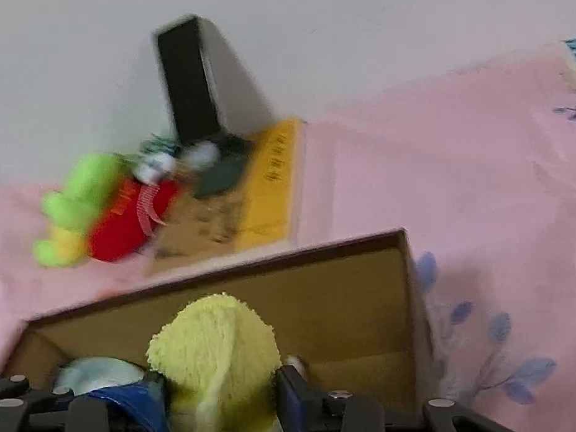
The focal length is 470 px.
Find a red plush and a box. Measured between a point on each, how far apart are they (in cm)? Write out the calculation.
Red plush: pixel (118, 235), depth ≈ 58.7 cm
Box: pixel (343, 307), depth ≈ 27.9 cm
Offset across the image ≈ 22.0 cm
Depth offset = 58.7 − 27.9 = 30.8 cm
Distance = √(offset across the image² + depth offset²) = √(22.0² + 30.8²) = 37.9 cm
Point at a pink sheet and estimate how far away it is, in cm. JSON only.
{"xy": [567, 240], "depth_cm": 27.6}
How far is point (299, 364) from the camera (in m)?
0.323
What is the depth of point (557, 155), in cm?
33.0
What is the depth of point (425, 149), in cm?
43.1
